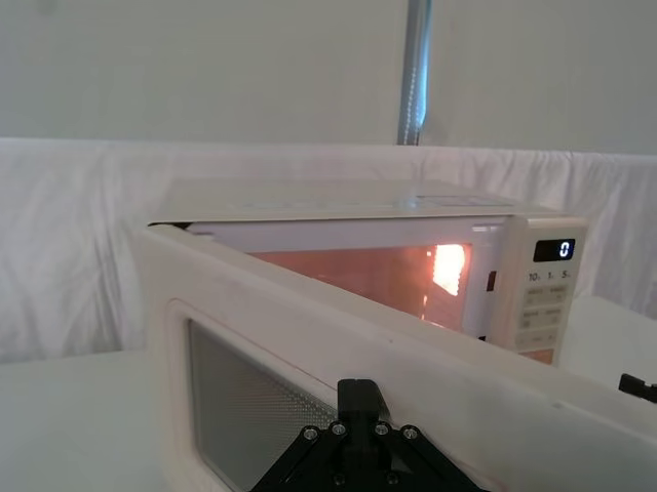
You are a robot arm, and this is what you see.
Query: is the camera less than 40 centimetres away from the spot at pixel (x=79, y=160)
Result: No.
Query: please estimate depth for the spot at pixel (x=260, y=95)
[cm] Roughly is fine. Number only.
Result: 88
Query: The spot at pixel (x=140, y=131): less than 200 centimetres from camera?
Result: Yes.
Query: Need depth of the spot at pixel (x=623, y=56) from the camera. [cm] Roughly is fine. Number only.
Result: 109
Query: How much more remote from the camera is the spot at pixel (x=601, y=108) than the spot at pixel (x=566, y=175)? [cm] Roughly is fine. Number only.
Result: 26
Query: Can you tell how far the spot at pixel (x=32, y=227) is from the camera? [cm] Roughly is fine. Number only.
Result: 58
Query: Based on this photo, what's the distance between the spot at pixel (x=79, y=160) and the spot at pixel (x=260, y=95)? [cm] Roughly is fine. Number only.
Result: 42
